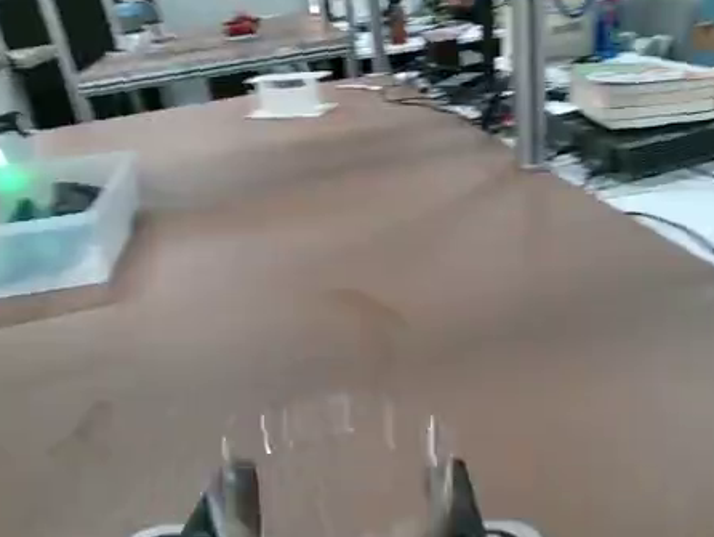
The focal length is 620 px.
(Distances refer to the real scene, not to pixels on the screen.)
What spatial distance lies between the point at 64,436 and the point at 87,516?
0.110m

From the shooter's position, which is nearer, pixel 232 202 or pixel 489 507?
pixel 489 507

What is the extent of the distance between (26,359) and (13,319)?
0.387ft

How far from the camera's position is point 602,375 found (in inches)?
20.47

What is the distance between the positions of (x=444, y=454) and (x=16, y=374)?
2.089ft

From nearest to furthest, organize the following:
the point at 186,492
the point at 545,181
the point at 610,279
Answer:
the point at 186,492, the point at 610,279, the point at 545,181

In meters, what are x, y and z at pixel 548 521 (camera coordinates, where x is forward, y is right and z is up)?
(0.396, 0.124, -0.164)

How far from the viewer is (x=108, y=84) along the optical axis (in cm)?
256.4

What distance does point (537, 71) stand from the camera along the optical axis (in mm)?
992

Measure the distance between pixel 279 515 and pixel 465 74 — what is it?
5.328 ft

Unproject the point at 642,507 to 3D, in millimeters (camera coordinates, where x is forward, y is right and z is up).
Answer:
(395, 186, -155)

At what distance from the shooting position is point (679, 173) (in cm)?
91.9

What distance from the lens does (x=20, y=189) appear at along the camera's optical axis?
1.059 meters

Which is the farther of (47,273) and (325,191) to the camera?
(325,191)

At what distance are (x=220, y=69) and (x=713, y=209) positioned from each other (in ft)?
7.256

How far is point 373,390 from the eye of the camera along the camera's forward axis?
0.547m

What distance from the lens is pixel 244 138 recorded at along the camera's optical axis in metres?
1.489

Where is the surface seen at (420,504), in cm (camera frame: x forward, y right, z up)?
(15.9, 1.6, -6.1)

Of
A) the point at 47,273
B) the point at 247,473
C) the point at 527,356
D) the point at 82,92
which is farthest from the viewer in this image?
the point at 82,92

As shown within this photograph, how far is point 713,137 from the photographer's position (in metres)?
0.937

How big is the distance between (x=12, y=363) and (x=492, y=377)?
50.6cm

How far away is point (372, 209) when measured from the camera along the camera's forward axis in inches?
37.46

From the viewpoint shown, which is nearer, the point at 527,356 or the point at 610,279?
the point at 527,356
